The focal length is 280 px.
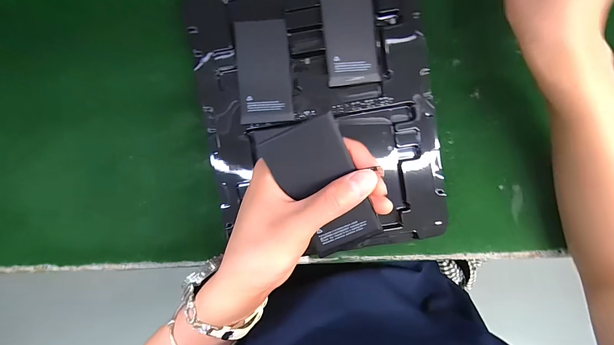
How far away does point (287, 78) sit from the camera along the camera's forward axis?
27.0 centimetres

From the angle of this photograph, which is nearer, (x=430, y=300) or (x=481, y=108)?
(x=481, y=108)

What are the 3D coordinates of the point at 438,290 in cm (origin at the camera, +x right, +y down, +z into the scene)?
(15.6, 14.0, 33.6)

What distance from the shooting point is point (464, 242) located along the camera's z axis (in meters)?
0.308

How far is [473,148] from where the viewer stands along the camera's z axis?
0.300 meters

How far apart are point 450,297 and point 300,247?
0.258 metres

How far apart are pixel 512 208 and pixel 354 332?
217 mm

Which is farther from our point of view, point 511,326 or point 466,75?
point 511,326

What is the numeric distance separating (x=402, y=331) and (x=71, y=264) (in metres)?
0.358

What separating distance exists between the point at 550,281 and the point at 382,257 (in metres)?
0.295

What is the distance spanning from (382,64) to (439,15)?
0.256ft

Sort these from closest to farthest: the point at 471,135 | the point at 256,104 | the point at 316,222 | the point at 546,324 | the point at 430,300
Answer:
the point at 316,222 → the point at 256,104 → the point at 471,135 → the point at 430,300 → the point at 546,324

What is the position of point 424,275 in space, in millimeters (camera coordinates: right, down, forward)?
(141, 124, 340)

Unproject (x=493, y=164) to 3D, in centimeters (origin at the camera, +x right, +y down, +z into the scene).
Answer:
(19.7, -0.9, 30.0)

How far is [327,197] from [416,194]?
5.65 inches

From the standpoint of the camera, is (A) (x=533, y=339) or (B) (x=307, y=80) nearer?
(B) (x=307, y=80)

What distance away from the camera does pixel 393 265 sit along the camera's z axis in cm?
33.5

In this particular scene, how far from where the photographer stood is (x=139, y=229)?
31.2 cm

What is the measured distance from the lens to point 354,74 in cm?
27.0

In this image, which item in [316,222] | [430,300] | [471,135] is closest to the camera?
[316,222]

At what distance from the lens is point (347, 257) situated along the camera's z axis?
0.312 metres

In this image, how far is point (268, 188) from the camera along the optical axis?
0.182 meters

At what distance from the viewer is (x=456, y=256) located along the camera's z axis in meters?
0.310
